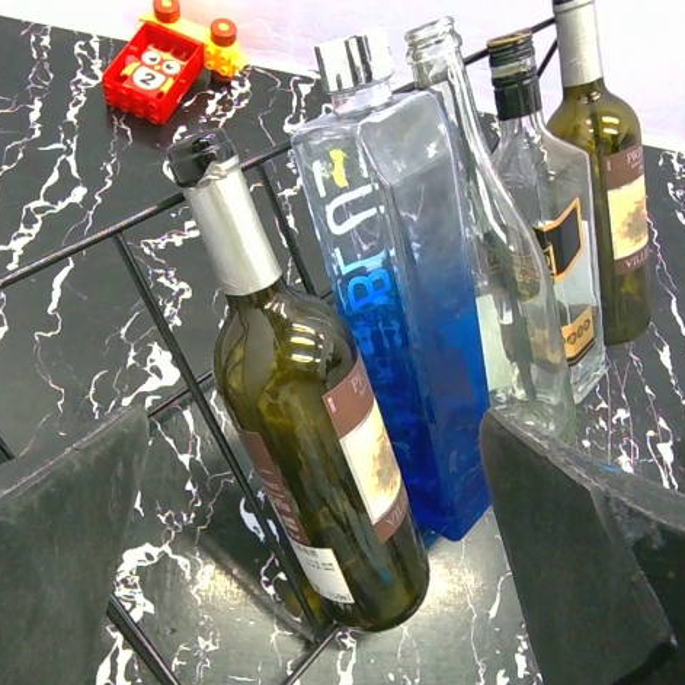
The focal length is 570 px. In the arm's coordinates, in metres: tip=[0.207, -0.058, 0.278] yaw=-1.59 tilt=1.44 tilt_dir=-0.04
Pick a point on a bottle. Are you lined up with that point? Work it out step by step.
Bottle: pixel (291, 377)
Spot straight below the gripper: (222, 595)
Error right in the image ≈ 0.009 m
Error up in the image ≈ 0.066 m
Image right, in the arm's axes = (cos(yaw), sin(yaw)) = (cos(-1.59), sin(-1.59)) = (-0.019, -1.000)
Image up, in the arm's axes = (-sin(yaw), cos(yaw)) = (1.000, -0.019)
Move = error right * image right + error up * image up = 0.009 * (-0.019, -1.000) + 0.066 * (1.000, -0.019) = (0.066, -0.010) m
Target = tip + move = (0.207, -0.058) + (0.066, -0.010) = (0.273, -0.068) m
Length of the move = sqrt(0.066^2 + (-0.010)^2) = 0.067 m
Lined up (within 0.02 m)? 0.067 >= 0.02, so no
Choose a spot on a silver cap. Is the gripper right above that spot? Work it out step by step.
Silver cap: pixel (352, 61)
Spot straight below the gripper: (222, 595)
Error right in the image ≈ 0.017 m
Error up in the image ≈ 0.182 m
Image right, in the arm's axes = (cos(yaw), sin(yaw)) = (cos(-1.59), sin(-1.59)) = (-0.019, -1.000)
Image up, in the arm's axes = (-sin(yaw), cos(yaw)) = (1.000, -0.019)
Move = error right * image right + error up * image up = 0.017 * (-0.019, -1.000) + 0.182 * (1.000, -0.019) = (0.182, -0.020) m
Target = tip + move = (0.207, -0.058) + (0.182, -0.020) = (0.389, -0.078) m
Length of the move = sqrt(0.182^2 + (-0.020)^2) = 0.183 m
Lined up (within 0.02 m)? 0.183 >= 0.02, so no
